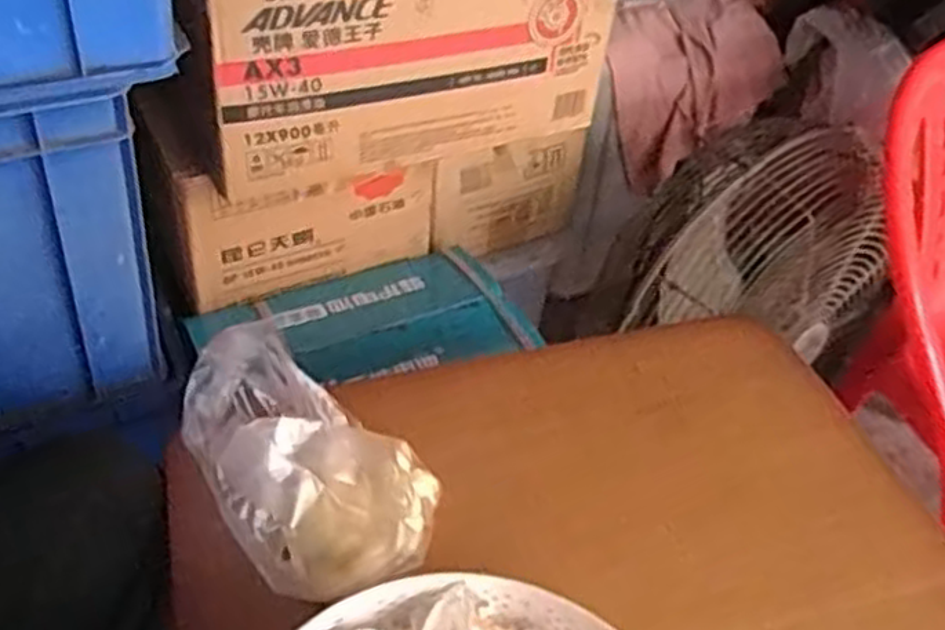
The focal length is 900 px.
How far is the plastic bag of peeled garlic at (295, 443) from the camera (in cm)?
53.1
